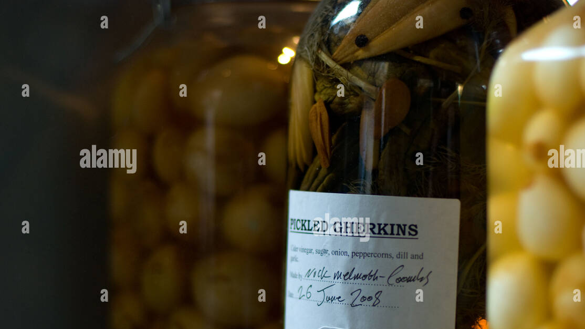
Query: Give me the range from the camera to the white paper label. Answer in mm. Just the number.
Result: 444
